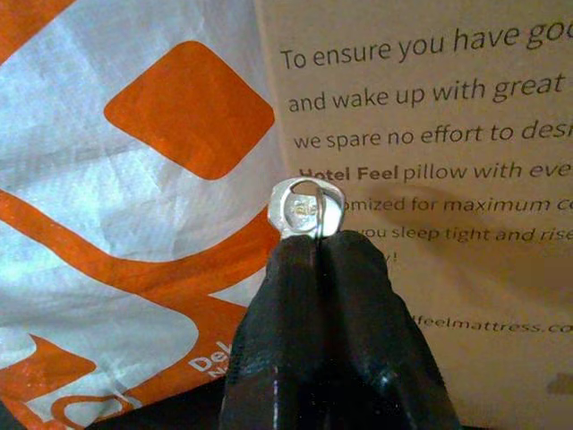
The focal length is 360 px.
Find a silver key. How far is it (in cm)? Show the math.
Pixel: (315, 215)
Opposite edges: (269, 208), (343, 208)
Span in the image = 343 - 269 = 74 px
Physical span ≈ 2.2 cm
Distance = focal length × physical span / span in the image = 360 × 2.2 / 74 = 10.7 cm
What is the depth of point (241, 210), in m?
0.192
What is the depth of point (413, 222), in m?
0.131
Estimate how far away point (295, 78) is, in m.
0.107
